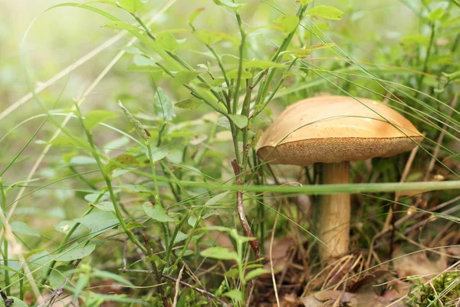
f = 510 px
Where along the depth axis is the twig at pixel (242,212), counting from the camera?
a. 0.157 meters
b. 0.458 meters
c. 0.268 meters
c.
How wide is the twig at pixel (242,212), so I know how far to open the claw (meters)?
0.003 meters.
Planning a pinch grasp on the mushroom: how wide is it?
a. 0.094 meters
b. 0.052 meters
a.
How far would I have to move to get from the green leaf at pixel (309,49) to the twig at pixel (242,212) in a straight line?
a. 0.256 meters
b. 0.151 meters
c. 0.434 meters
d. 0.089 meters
d.
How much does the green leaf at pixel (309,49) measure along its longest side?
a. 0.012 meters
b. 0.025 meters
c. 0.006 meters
b.
